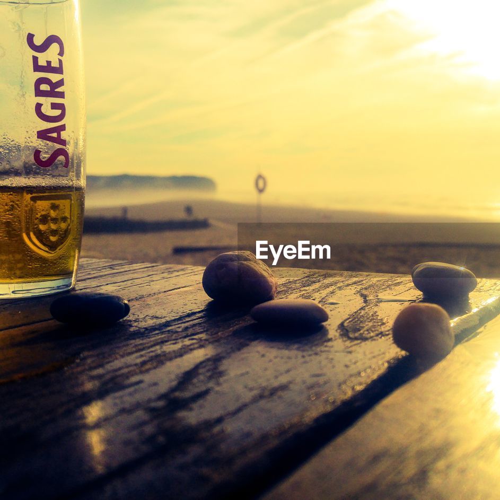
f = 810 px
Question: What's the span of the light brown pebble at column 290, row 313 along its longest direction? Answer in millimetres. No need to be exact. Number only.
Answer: 45

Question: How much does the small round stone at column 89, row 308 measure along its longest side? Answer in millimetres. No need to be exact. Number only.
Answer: 47

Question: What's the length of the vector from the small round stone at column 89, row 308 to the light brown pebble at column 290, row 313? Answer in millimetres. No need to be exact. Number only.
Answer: 117

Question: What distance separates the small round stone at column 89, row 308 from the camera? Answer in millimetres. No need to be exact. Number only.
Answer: 473

